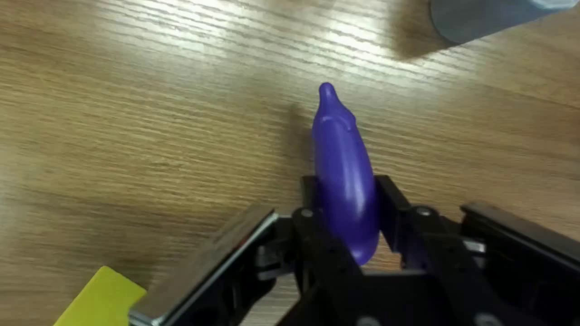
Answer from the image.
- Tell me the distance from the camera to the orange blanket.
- I can't tell, because I don't see any orange blanket.
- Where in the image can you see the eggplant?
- column 344, row 168
